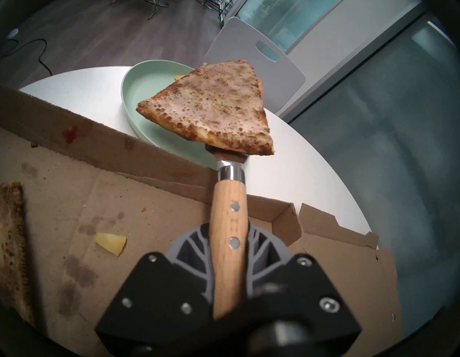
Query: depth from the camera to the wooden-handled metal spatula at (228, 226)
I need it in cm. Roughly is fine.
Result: 9 centimetres.
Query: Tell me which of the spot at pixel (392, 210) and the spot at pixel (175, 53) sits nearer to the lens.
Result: The spot at pixel (392, 210).
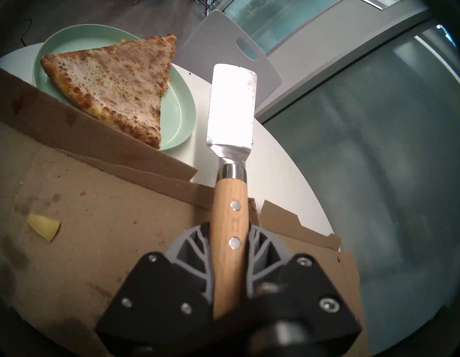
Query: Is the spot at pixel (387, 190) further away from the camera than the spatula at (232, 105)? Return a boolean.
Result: True
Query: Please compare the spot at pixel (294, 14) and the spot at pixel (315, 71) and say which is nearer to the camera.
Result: The spot at pixel (315, 71).
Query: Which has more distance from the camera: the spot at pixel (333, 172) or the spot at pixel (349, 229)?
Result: The spot at pixel (333, 172).
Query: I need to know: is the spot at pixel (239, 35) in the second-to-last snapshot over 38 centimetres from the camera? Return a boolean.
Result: True
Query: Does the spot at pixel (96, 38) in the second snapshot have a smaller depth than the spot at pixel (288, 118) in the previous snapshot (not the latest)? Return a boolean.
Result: True
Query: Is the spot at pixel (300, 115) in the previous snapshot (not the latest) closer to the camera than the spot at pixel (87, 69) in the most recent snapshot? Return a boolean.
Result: False
